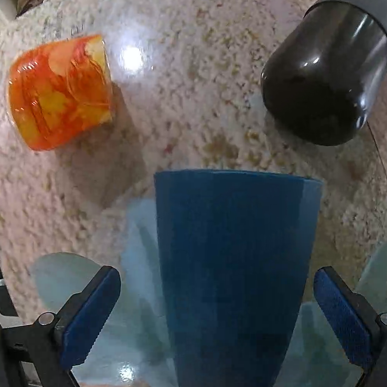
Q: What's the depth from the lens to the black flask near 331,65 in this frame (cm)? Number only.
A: 8.9
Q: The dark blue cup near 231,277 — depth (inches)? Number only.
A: 3.0
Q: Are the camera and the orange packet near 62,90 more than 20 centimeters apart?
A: no
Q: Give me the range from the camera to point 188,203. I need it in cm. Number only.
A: 7.8
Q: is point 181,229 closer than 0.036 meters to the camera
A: no
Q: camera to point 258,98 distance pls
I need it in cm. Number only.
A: 15.4
